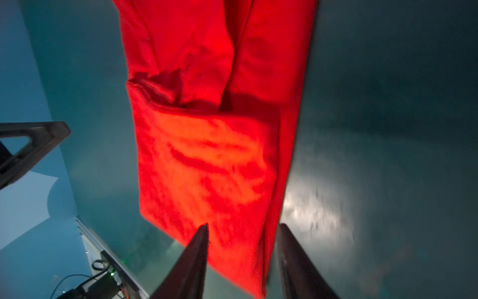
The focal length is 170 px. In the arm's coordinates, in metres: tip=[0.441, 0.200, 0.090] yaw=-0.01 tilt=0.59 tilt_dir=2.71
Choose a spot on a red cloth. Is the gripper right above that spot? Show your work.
Red cloth: at (216, 57)
Going straight down, the gripper lands at: (272, 193)
Error right in the picture ≈ -0.053 m
Error up in the picture ≈ 0.102 m
Picture right, in the arm's axes = (cos(yaw), sin(yaw)) = (cos(-0.01), sin(-0.01)) = (1.000, -0.010)
Picture up, in the arm's axes = (-sin(yaw), cos(yaw)) = (0.010, 1.000)
Move = error right × picture right + error up × picture up = -0.053 × (1.000, -0.010) + 0.102 × (0.010, 1.000) = (-0.052, 0.103) m
Goal = tip + move = (0.441, 0.200) + (-0.052, 0.103) = (0.389, 0.303) m
Length of the move = √((-0.052)² + 0.103²) = 0.115 m
Lined up (within 0.02 m)? 0.115 ≥ 0.02, so no
